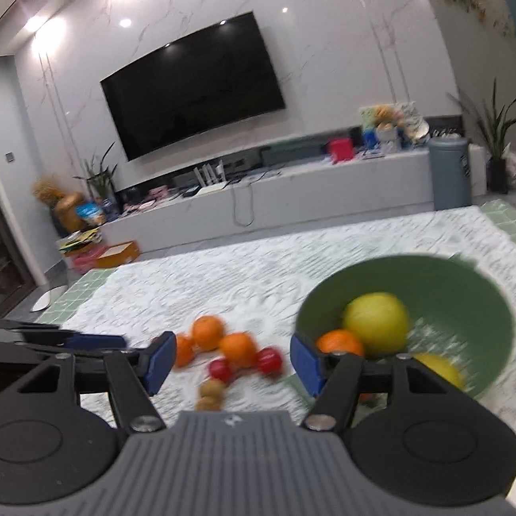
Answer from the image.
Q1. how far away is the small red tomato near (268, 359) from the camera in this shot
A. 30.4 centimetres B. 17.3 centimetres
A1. A.

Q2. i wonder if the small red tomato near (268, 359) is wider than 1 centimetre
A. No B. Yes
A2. B.

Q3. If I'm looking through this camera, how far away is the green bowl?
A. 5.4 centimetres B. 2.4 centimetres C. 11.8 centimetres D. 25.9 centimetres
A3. D.

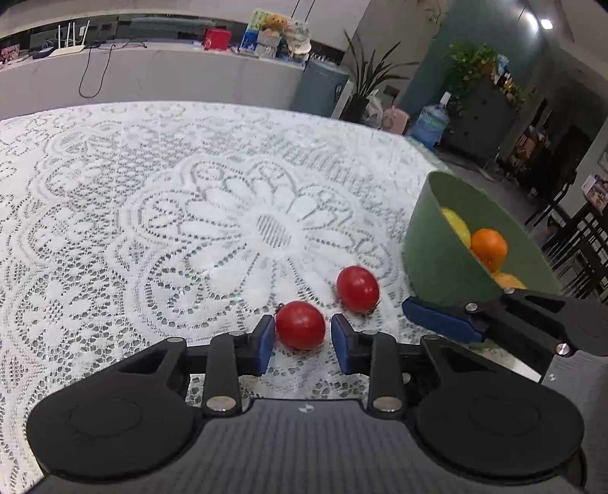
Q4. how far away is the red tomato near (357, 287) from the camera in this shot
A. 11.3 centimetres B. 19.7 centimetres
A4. B.

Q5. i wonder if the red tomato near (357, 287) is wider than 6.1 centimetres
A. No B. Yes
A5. A.

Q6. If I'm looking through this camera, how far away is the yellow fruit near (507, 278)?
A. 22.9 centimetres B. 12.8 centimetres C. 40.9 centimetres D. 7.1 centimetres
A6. A.

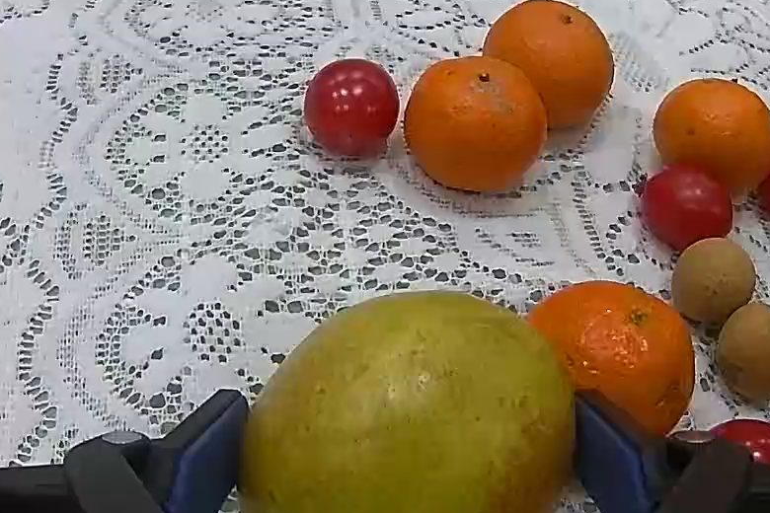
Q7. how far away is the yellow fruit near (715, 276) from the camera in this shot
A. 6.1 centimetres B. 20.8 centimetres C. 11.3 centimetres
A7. B.

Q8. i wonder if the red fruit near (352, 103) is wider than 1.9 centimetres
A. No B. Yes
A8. B.

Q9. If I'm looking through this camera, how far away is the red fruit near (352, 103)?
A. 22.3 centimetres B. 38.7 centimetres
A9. A.

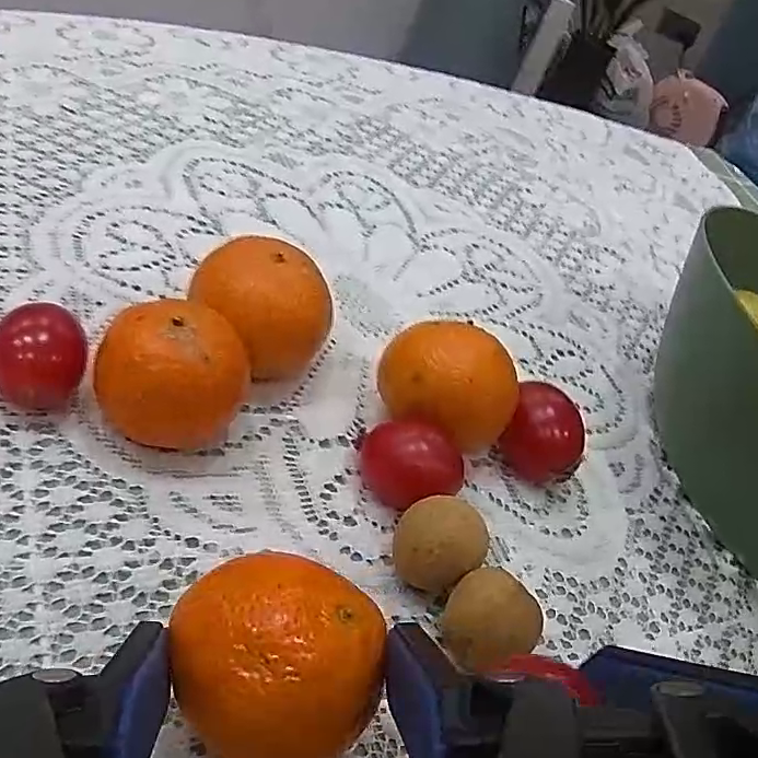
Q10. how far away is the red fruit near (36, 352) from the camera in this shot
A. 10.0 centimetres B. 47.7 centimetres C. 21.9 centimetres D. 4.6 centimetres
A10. C.

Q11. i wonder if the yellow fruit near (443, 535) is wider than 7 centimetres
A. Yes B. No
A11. B.

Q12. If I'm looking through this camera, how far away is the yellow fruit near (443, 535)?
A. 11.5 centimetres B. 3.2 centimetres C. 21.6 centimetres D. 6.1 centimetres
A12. C.

